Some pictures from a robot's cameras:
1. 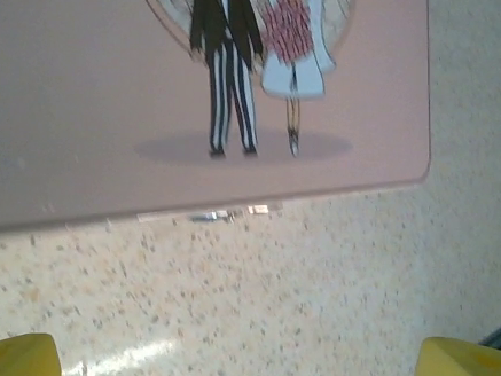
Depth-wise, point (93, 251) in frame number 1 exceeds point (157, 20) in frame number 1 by 7 centimeters.
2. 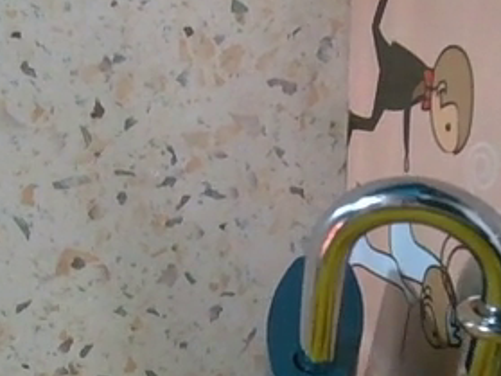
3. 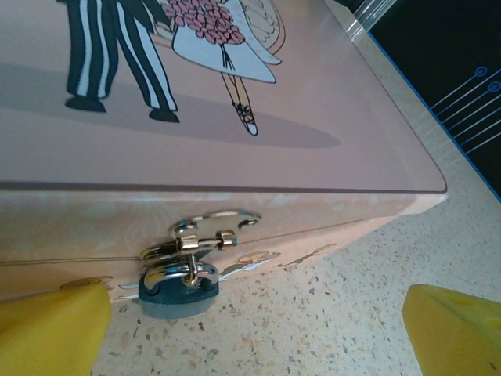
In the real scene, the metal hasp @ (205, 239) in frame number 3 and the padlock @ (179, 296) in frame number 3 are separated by 2 centimeters, point to point.
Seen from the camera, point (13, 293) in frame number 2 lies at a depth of 11 centimeters.
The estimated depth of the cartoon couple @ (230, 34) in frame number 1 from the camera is 16 centimeters.
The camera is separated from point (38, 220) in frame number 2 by 11 centimeters.
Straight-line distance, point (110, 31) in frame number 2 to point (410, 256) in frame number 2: 5 centimeters.
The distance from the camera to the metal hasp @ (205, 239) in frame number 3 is 8 centimeters.
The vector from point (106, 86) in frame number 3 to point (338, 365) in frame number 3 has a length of 17 centimeters.
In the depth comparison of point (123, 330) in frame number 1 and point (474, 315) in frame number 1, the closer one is point (123, 330) in frame number 1.
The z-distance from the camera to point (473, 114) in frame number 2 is 8 centimeters.
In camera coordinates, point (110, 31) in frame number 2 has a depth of 11 centimeters.
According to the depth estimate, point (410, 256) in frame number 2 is 10 centimeters from the camera.
